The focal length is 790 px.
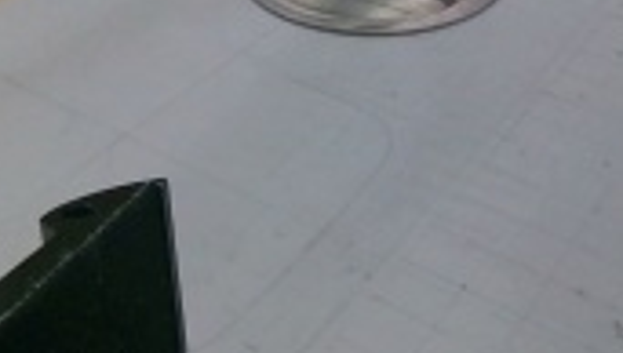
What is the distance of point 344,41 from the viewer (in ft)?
1.26

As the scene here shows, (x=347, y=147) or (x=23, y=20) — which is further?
(x=23, y=20)

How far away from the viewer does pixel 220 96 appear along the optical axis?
0.36 meters

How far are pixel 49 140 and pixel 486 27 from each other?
8.10 inches

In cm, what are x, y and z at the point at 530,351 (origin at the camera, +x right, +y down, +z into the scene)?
(7.1, 5.7, 24.9)

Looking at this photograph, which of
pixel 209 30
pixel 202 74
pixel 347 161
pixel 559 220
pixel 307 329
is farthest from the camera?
pixel 209 30

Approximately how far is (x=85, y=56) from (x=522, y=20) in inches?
8.28

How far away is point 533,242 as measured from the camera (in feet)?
0.93

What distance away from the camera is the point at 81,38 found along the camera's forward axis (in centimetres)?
39.9

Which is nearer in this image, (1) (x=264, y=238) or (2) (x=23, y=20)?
(1) (x=264, y=238)

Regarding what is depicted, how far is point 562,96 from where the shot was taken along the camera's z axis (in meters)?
0.34

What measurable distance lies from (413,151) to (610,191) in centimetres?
8.1

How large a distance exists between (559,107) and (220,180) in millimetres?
148

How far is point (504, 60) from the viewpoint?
14.42 inches

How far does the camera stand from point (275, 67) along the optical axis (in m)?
0.37

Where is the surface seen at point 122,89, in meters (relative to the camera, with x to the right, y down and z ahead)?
(-0.081, -0.039, 0.368)

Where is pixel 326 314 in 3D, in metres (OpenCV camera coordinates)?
(0.006, 0.046, 0.268)

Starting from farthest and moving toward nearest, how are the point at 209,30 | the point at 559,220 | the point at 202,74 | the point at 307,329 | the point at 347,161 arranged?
the point at 209,30 → the point at 202,74 → the point at 347,161 → the point at 559,220 → the point at 307,329

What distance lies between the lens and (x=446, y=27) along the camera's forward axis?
0.39 metres

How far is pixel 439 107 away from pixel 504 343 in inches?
4.93

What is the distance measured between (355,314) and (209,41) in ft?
0.58

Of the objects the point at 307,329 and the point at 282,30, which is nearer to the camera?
the point at 307,329

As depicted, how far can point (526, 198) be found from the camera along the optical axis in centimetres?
29.9
